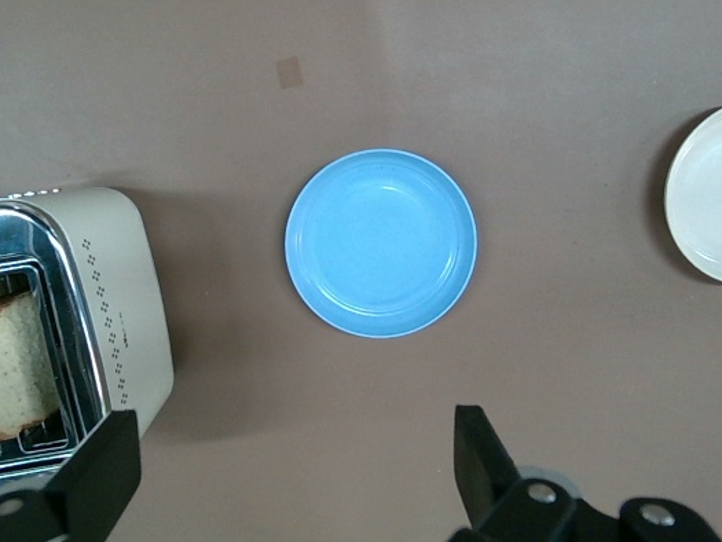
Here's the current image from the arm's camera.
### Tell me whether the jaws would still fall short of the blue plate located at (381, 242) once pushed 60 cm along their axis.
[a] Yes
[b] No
[b]

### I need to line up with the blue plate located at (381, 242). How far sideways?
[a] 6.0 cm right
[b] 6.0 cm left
[a]

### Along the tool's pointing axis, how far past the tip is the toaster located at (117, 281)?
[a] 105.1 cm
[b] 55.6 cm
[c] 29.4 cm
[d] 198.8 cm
[c]

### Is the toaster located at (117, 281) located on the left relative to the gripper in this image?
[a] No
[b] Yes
[b]

